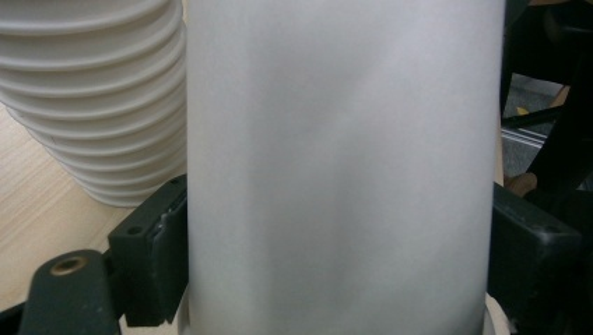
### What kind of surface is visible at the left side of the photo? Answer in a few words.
A light wood-grain tabletop

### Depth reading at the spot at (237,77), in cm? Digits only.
5.5

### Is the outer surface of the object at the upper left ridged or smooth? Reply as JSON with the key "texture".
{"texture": "ridged"}

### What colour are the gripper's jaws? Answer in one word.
Black

